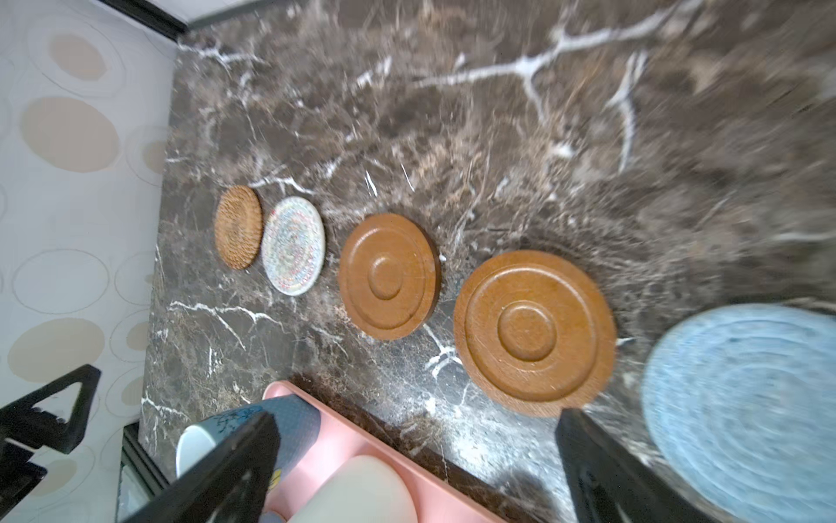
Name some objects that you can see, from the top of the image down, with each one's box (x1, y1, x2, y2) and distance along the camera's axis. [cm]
brown wooden coaster: [215, 185, 263, 270], 39.5 cm
white speckled coaster: [261, 197, 325, 296], 33.7 cm
brown wooden coaster: [338, 214, 441, 340], 27.2 cm
brown wooden coaster: [454, 251, 616, 417], 20.9 cm
pink plastic bin: [263, 381, 504, 523], 30.3 cm
blue mug: [175, 395, 321, 489], 29.1 cm

